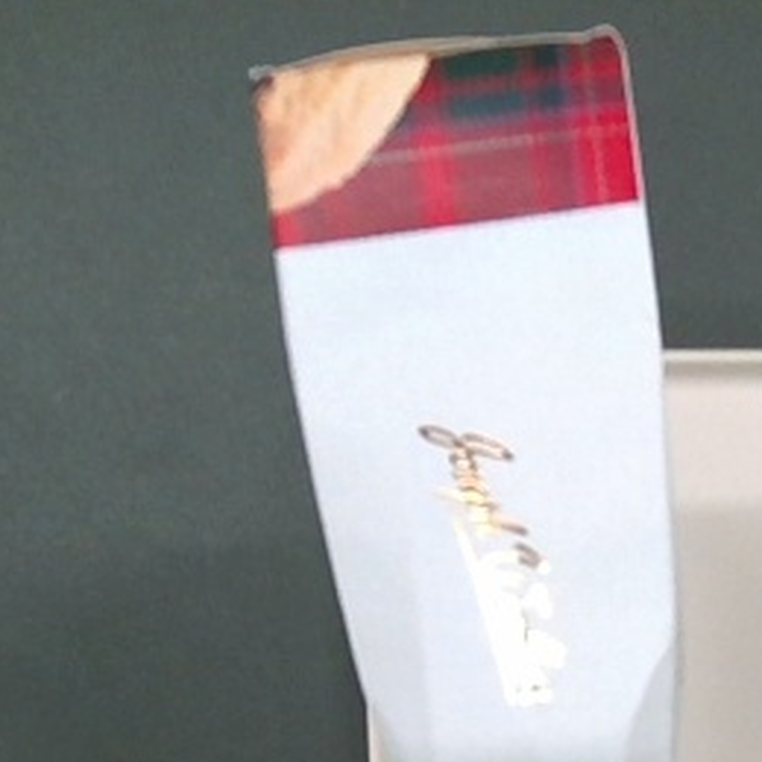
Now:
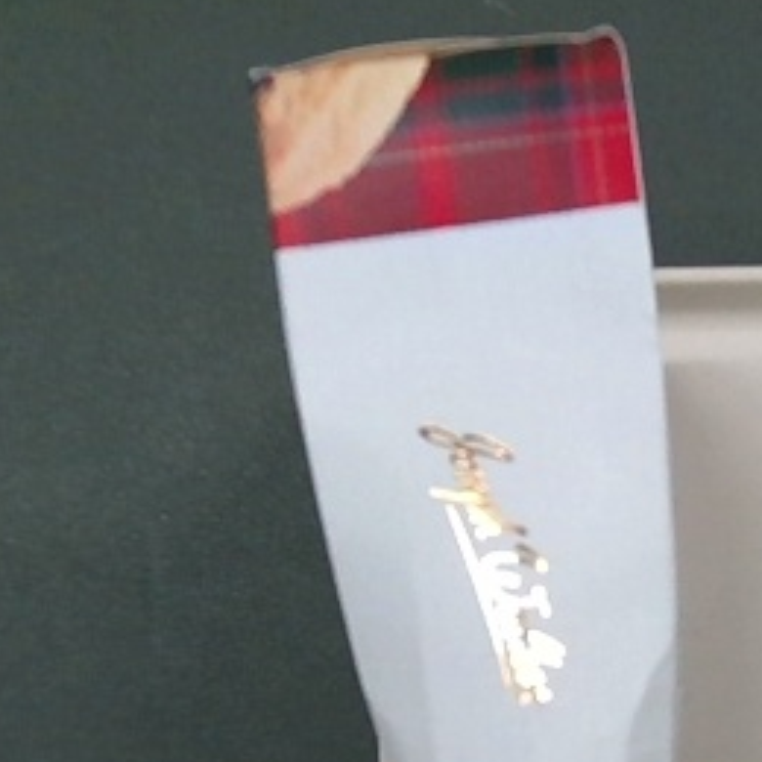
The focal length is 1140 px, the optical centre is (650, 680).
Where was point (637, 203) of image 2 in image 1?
moved
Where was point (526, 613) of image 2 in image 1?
moved
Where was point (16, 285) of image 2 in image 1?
[105, 363]
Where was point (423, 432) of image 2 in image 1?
moved
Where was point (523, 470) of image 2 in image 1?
moved
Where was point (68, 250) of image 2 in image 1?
[141, 339]
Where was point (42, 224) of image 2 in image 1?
[122, 320]
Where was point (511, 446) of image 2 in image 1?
moved
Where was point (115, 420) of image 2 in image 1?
[178, 460]
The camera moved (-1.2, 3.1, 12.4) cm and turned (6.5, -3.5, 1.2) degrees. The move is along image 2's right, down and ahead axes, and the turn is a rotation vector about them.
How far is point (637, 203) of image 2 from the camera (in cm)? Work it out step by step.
Match in image 1: it moved, so can't triangulate
Estimated depth ~ 10.6 cm
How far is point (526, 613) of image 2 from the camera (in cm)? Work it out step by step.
Match in image 1: it moved, so can't triangulate
Estimated depth ~ 11.2 cm
